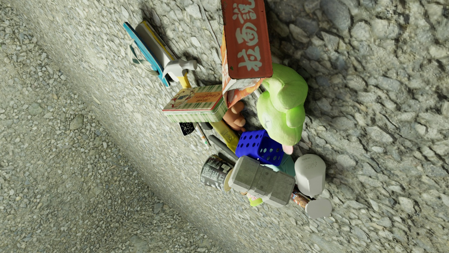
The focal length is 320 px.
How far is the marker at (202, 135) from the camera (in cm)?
128.3
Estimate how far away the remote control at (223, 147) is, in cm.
121.3
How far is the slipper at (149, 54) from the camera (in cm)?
103.4
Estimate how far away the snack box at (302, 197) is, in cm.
102.3
